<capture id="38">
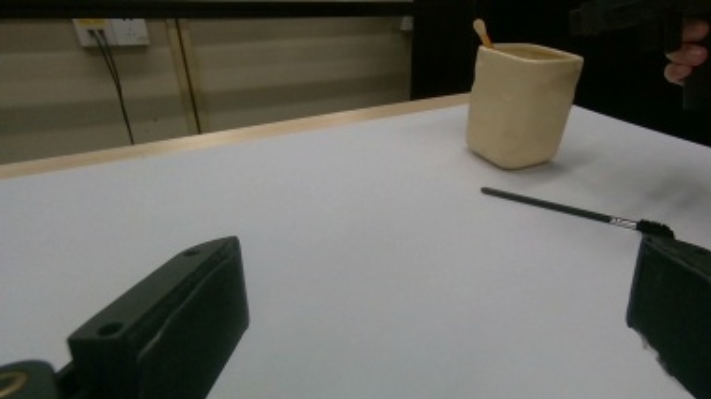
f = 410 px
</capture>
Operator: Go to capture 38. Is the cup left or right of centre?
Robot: right
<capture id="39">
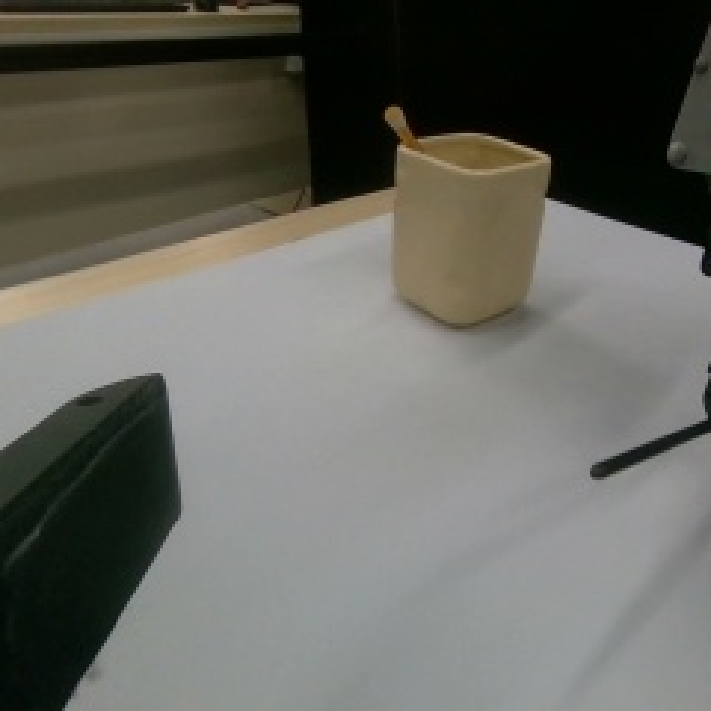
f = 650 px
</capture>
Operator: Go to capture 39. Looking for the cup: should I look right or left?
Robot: right
